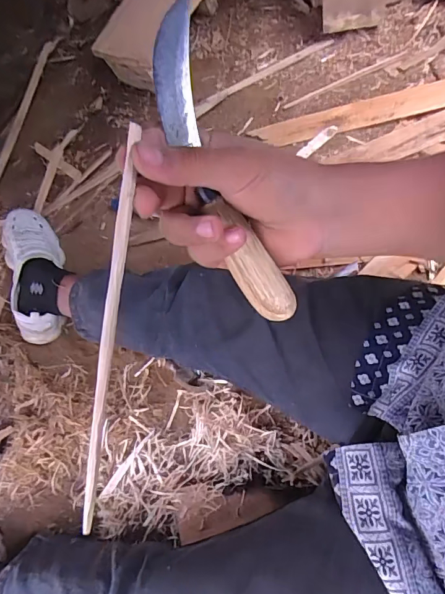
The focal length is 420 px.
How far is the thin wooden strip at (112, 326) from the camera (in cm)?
23.6
